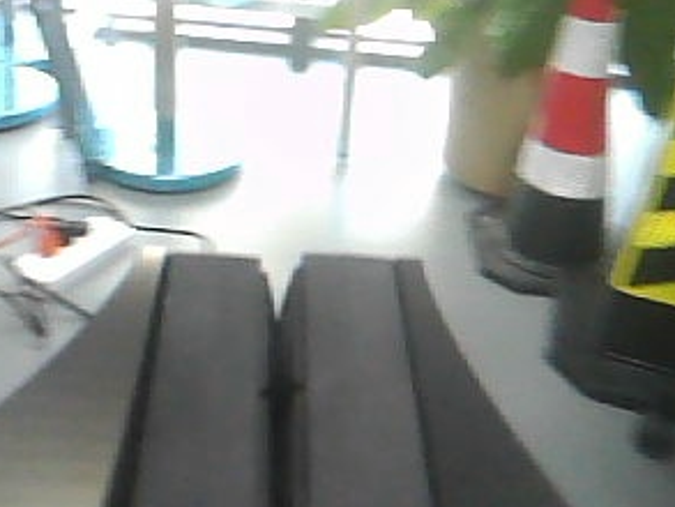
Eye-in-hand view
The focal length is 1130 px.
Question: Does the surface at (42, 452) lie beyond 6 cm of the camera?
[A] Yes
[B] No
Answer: [A] Yes

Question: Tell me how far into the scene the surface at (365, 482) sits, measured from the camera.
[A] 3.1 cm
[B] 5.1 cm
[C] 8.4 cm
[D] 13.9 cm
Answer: [C] 8.4 cm

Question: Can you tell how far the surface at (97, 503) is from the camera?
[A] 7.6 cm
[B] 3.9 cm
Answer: [A] 7.6 cm

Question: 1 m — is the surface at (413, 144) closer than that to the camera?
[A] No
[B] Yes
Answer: [A] No

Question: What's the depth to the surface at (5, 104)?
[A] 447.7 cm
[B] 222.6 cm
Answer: [B] 222.6 cm

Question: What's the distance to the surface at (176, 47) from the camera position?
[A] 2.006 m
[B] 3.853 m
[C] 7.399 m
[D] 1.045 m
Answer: [A] 2.006 m

